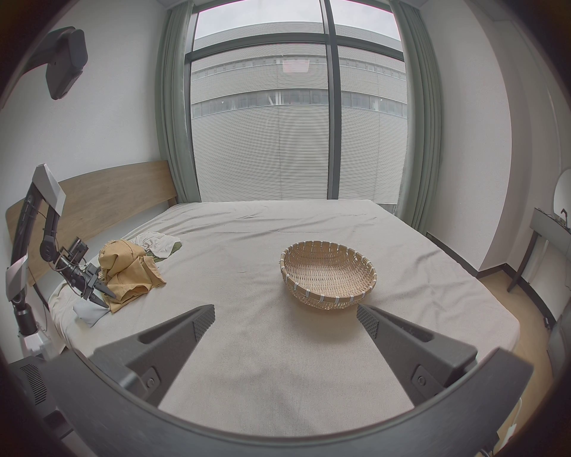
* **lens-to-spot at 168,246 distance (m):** 0.632
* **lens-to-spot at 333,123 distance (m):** 1.137
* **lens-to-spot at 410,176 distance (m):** 1.141
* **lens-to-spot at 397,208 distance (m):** 1.339
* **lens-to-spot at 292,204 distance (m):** 1.241
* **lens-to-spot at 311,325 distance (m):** 0.321
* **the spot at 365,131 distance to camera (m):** 1.148
